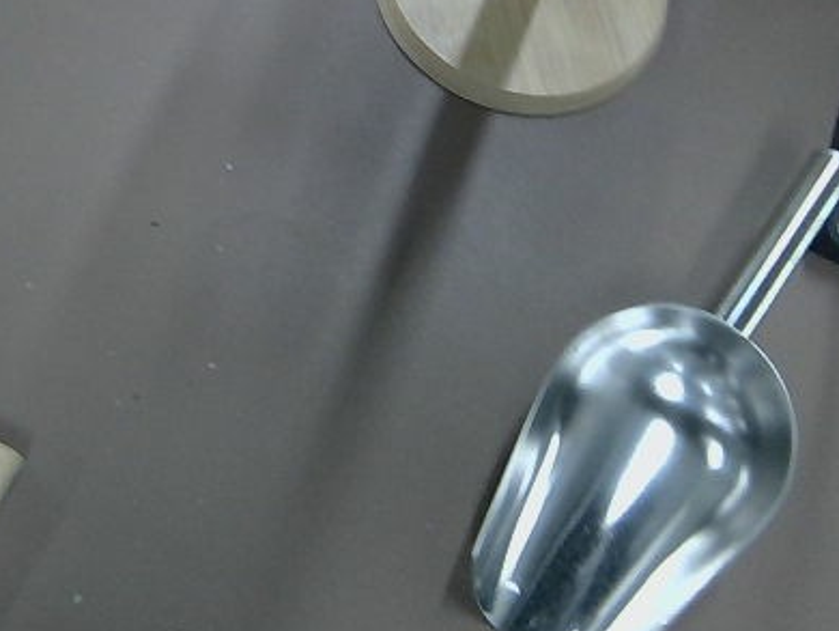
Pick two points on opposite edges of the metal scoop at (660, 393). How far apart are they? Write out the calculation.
Real size ≈ 9.5 cm
Endpoints: (568, 347), (793, 460)
Apparent size = √((793 − 568)² + (460 − 347)²) = 252 px
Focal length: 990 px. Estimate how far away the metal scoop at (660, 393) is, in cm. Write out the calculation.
Depth = focal length × real size ÷ apparent size = 990 × 9.5 ÷ 252 = 37.3 cm
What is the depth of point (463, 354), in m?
0.43
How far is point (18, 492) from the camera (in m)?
0.40
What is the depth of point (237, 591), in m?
0.39
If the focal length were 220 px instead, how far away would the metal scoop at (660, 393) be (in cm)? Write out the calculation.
Depth = focal length × real size ÷ apparent size = 220 × 9.5 ÷ 252 = 8.3 cm
